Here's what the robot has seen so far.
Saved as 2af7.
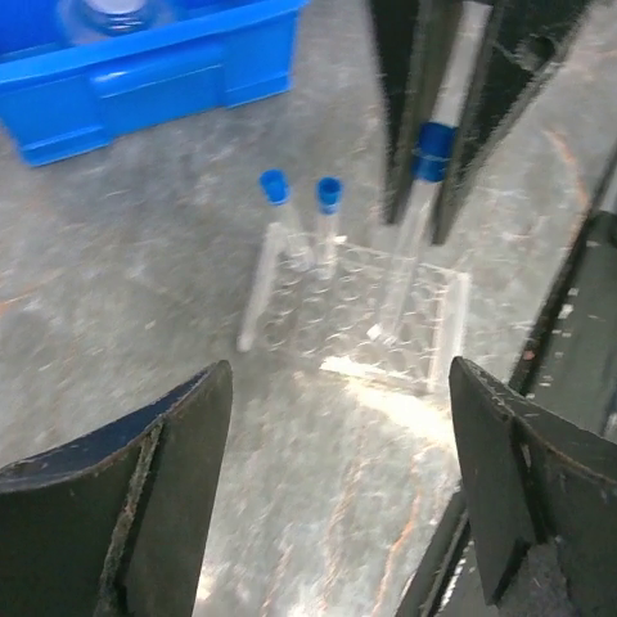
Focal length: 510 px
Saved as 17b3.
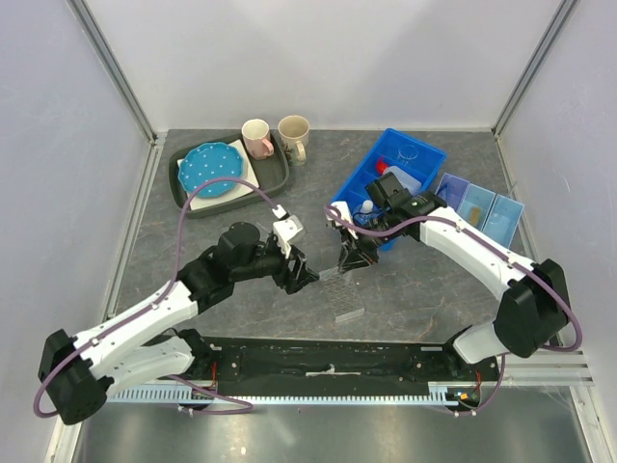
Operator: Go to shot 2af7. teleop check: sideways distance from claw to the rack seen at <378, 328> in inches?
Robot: 0.9 inches right to line up with the rack seen at <378, 328>.
